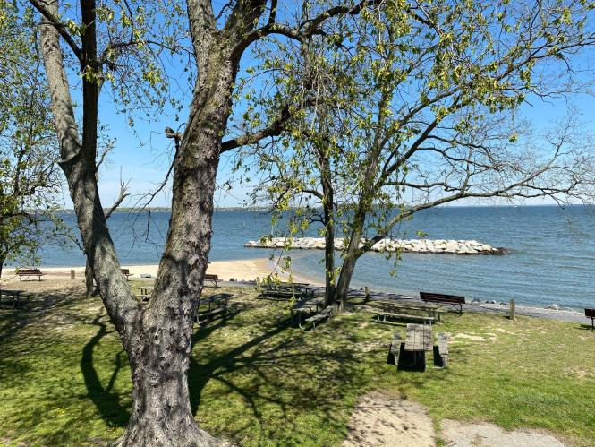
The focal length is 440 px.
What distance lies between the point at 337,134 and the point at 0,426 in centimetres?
744

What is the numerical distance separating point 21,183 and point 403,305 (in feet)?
45.2

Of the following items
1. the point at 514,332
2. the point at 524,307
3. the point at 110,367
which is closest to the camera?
the point at 110,367

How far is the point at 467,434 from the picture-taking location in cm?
720

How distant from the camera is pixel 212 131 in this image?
6.14 metres

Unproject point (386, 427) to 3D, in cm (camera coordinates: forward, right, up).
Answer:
(752, 150, -346)

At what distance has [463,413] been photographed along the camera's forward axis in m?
7.97

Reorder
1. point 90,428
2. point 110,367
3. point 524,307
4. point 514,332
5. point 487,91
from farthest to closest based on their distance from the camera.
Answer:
point 524,307, point 514,332, point 110,367, point 90,428, point 487,91

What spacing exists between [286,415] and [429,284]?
26.4 m

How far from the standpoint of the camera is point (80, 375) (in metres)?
10.1

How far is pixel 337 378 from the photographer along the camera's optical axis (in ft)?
32.0

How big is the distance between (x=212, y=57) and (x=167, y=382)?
180 inches

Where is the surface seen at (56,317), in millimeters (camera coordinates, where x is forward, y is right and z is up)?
(16219, -8802, -3436)

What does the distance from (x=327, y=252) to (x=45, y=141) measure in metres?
9.98

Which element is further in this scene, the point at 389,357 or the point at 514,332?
the point at 514,332

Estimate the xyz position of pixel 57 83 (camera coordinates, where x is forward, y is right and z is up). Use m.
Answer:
(7.03, -3.80, 2.21)

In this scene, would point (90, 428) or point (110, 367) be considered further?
point (110, 367)

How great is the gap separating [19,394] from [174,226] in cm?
596

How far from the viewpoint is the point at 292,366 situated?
34.5 ft

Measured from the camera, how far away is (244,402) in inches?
332

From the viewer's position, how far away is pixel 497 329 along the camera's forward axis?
559 inches

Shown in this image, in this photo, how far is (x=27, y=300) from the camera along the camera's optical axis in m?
19.1
